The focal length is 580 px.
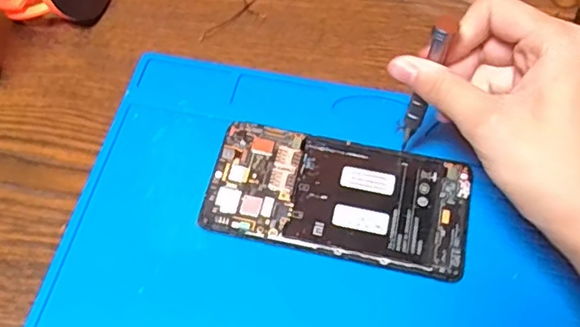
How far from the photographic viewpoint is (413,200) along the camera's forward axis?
0.338 meters

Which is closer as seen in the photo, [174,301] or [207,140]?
[174,301]

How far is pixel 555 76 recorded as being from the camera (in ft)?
0.789

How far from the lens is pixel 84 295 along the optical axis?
32.1cm

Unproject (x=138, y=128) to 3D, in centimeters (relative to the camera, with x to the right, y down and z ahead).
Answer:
(-9.6, -2.2, 37.0)

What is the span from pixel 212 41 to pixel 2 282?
20.0 centimetres

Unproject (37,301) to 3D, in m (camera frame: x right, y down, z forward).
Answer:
(-0.138, 0.075, 0.319)

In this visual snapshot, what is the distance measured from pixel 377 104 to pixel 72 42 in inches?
8.54

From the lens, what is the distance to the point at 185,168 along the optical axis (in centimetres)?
35.6

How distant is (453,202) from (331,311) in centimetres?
9.4

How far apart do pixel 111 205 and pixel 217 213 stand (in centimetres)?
6.7

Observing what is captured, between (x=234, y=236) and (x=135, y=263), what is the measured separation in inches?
2.27

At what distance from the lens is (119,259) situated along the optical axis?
33.0 cm

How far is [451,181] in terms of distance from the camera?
341mm

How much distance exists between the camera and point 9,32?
1.390ft

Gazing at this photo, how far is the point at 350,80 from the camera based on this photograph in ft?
1.270

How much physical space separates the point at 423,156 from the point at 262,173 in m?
0.097

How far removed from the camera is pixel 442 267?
1.036 feet

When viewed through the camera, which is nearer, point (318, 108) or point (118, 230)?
point (118, 230)

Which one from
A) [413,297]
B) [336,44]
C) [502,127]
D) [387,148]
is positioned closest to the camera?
[502,127]

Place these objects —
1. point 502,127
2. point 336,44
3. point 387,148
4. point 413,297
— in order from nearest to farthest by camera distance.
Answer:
1. point 502,127
2. point 413,297
3. point 387,148
4. point 336,44

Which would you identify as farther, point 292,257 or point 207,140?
point 207,140

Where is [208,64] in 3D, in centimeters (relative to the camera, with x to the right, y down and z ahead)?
(-5.5, -6.7, 39.3)
